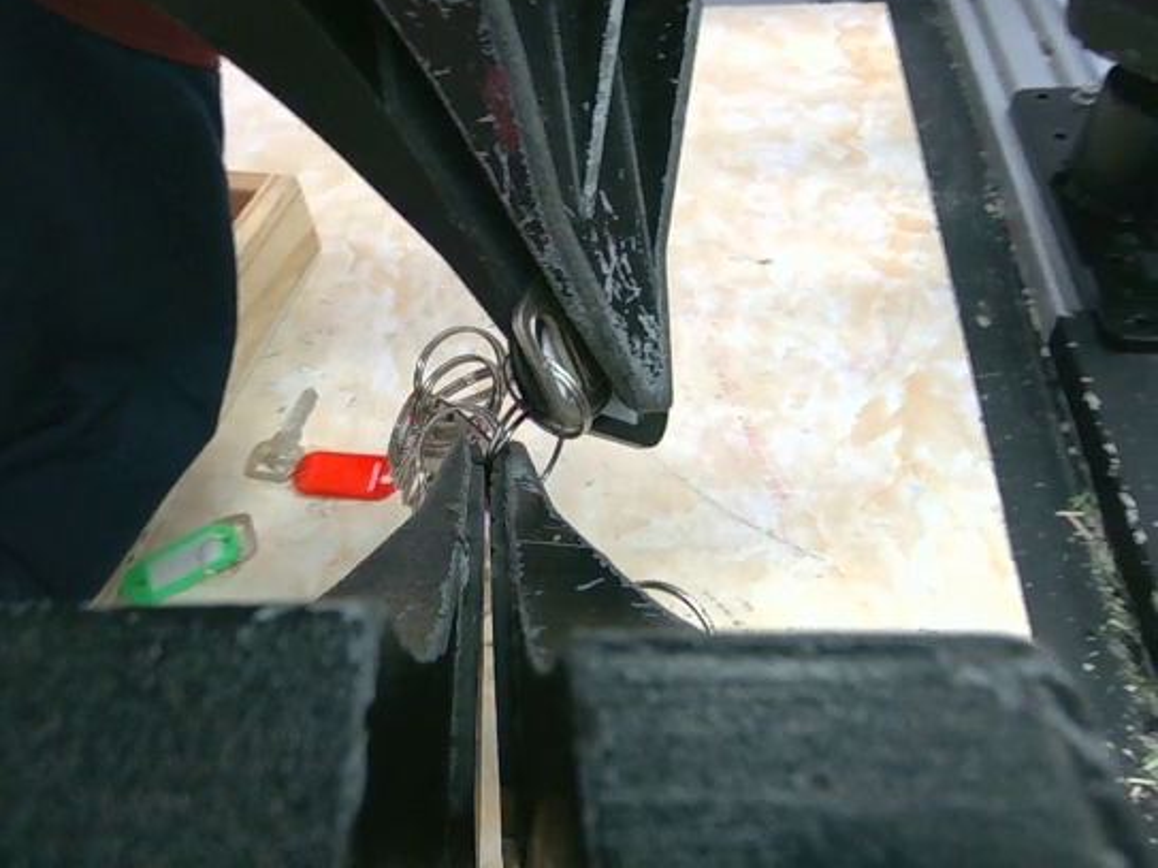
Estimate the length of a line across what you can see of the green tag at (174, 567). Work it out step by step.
Physical size ≈ 5.6 cm
Edges: (120, 593), (251, 531)
Apparent size = √((251 - 120)² + (593 - 531)²) = 145 px
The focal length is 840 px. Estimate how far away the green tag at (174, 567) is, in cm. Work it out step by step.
Distance from the camera = focal length · physical size / apparent size = 840 · 5.6 / 145 = 32.4 cm
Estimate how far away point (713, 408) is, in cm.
36.3
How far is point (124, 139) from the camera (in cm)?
25.5
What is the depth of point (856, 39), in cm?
55.6
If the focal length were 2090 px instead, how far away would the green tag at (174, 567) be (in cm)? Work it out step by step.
Distance from the camera = focal length · physical size / apparent size = 2090 · 5.6 / 145 = 80.7 cm
